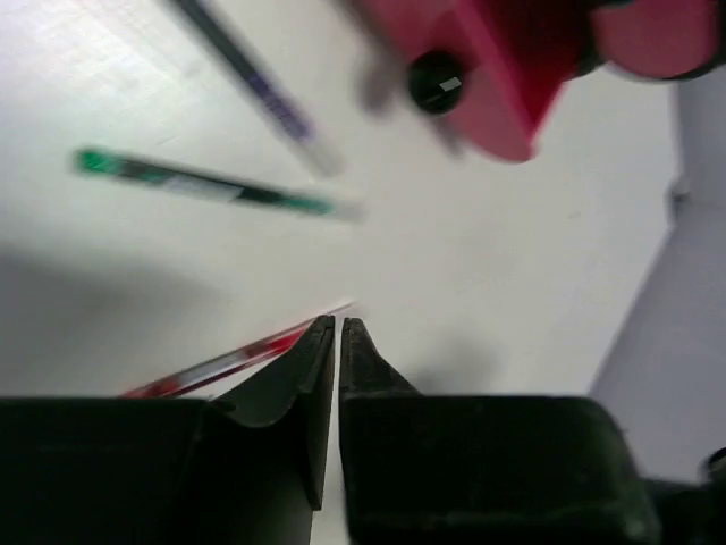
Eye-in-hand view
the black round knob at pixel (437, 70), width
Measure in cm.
2.7 cm.
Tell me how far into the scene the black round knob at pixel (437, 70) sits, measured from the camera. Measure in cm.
20.5 cm.
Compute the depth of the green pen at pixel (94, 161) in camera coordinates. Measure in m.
0.162 m.
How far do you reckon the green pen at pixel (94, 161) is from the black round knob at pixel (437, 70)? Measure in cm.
15.0 cm.
